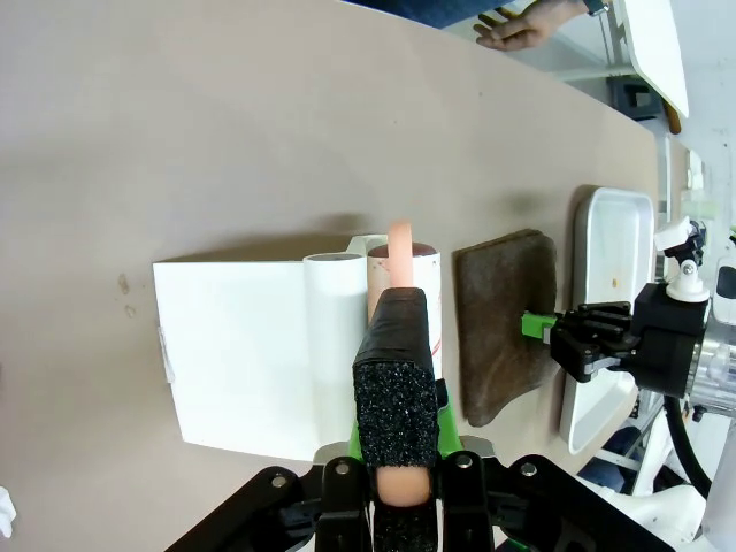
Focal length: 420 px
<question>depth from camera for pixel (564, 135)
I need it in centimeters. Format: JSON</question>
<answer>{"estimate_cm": 42.4}</answer>
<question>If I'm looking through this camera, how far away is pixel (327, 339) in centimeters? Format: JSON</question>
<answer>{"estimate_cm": 16.7}</answer>
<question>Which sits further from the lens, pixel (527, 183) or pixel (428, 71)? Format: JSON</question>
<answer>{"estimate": "pixel (527, 183)"}</answer>
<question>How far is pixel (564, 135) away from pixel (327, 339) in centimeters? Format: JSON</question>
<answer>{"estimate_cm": 40.2}</answer>
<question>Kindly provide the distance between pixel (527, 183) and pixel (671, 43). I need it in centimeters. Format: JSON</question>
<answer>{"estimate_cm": 105.0}</answer>
